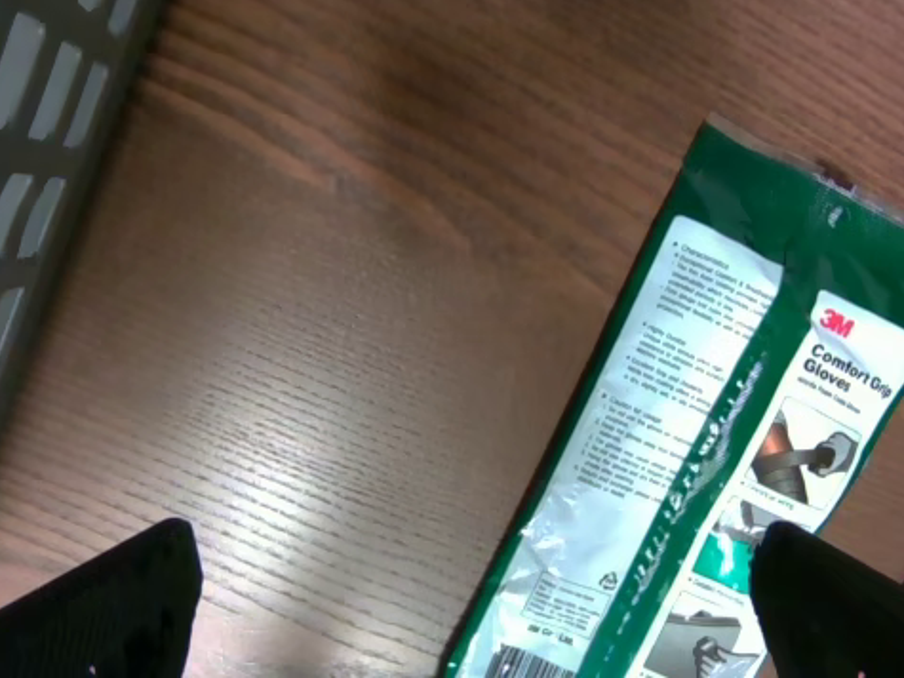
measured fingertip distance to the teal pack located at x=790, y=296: 21 cm.
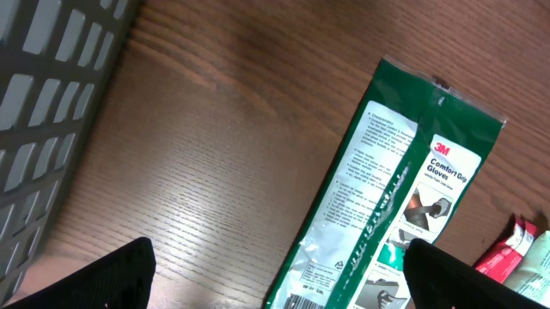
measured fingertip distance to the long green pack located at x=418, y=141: 21 cm.
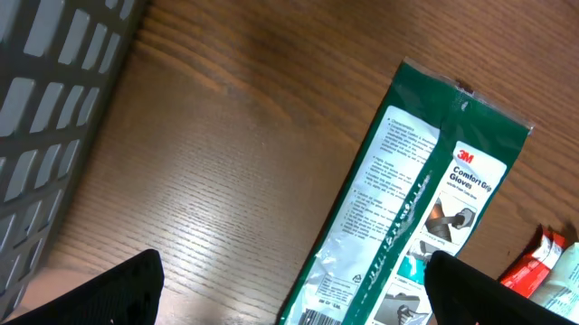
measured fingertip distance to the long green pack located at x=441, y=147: 21 cm.
